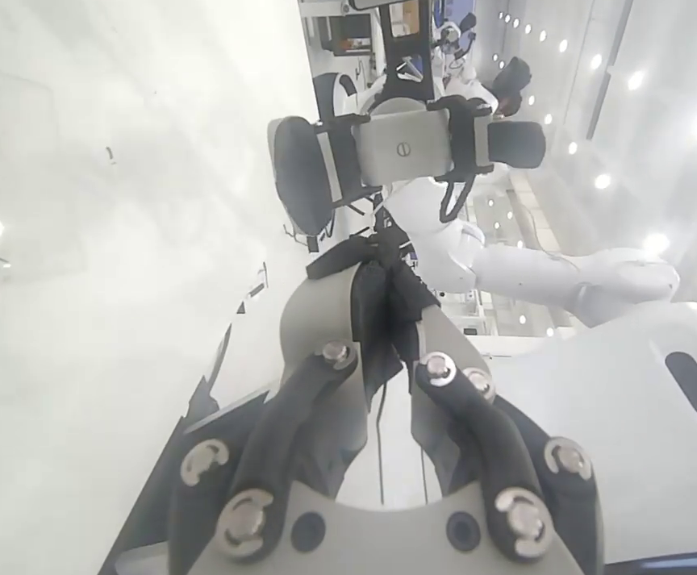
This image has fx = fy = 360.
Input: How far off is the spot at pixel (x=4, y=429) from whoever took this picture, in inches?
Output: About 8.7 inches.
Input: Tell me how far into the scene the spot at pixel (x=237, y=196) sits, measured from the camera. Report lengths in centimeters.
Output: About 44.6 centimeters.
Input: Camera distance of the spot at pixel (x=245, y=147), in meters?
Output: About 0.461 meters.
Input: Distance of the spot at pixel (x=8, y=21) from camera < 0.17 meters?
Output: No.
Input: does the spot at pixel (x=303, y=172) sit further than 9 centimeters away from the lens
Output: Yes.
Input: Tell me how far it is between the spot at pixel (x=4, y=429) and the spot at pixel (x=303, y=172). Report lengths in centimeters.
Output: About 21.1 centimeters.
